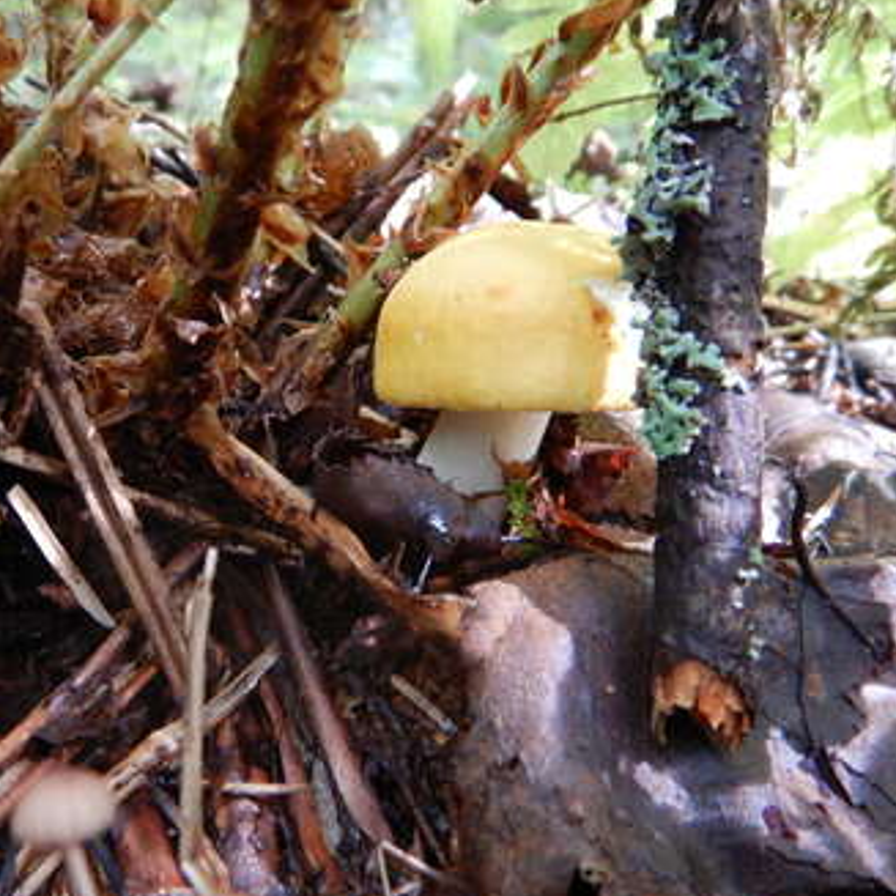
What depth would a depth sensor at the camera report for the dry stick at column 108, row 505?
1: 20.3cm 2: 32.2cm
1

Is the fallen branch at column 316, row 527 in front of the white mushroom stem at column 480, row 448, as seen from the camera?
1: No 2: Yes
2

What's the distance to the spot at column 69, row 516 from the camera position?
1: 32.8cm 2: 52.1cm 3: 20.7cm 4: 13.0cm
3

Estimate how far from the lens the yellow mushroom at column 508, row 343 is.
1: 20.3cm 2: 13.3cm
1

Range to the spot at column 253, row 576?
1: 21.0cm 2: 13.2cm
1

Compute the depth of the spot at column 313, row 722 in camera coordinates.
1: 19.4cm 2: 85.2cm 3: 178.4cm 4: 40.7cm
1

